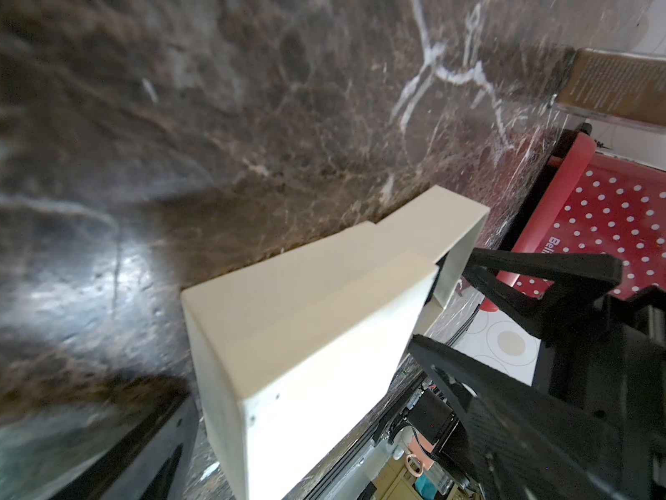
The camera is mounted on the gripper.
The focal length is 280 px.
> Estimate the camera's range to the spot at 126,431.
8.5 centimetres
> The spot at 409,136 further away than the spot at 568,166? Return a boolean.
false
> Report the depth value at the spot at 413,114.
11.4 centimetres
> Find the depth of the spot at 71,439.
7.3 centimetres
> Could you check if the spot at 367,332 is closer to the camera than 6 centimetres? Return a boolean.
false
> the depth at the spot at 28,416?
6.3 centimetres
> what's the real distance the spot at 71,439 to the spot at 413,114
14.8 centimetres
